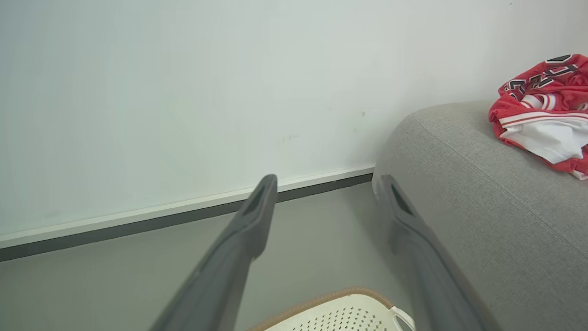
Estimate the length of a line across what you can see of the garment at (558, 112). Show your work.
True span ≈ 16.1 cm
Endpoints: (540, 156), (583, 56)
Apparent span = √((583 - 540)² + (156 - 56)²) = 109 px
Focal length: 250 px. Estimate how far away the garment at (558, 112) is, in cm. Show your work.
Distance from the camera = focal length × true span / apparent span = 250 × 16.1 / 109 = 36.9 cm
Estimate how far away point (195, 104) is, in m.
0.450
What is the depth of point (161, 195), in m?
0.531
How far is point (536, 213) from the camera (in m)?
0.336
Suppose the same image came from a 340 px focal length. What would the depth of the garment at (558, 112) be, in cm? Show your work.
Distance from the camera = focal length × true span / apparent span = 340 × 16.1 / 109 = 50.2 cm
